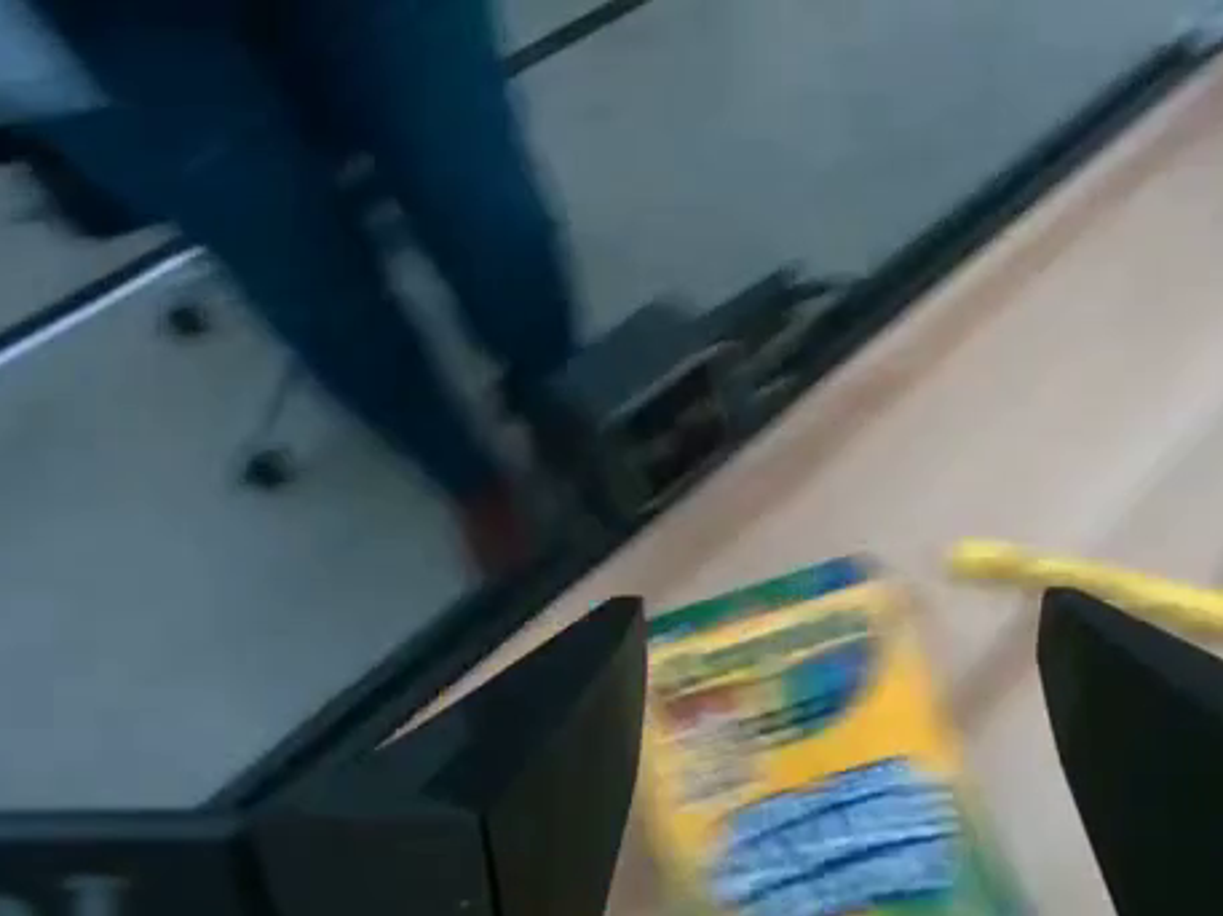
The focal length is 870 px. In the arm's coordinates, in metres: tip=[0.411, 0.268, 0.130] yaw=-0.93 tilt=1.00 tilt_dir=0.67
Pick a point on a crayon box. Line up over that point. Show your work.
Crayon box: pixel (804, 751)
Going straight down, the gripper lands at: (808, 844)
Offset right in the picture ≈ -0.001 m
Offset up in the picture ≈ 0.021 m
Picture right, in the arm's axes = (cos(yaw), sin(yaw)) = (cos(-0.93), sin(-0.93)) = (0.598, -0.802)
Picture up, in the arm's axes = (-sin(yaw), cos(yaw)) = (0.802, 0.598)
Move = offset right * picture right + offset up * picture up = -0.001 * (0.598, -0.802) + 0.021 * (0.802, 0.598) = (0.016, 0.013) m
New position = tip + move = (0.411, 0.268) + (0.016, 0.013) = (0.427, 0.281) m
Distance to move = sqrt(0.016^2 + 0.013^2) = 0.021 m
Lined up to begin with (within 0.02 m)? 0.021 >= 0.02, so no
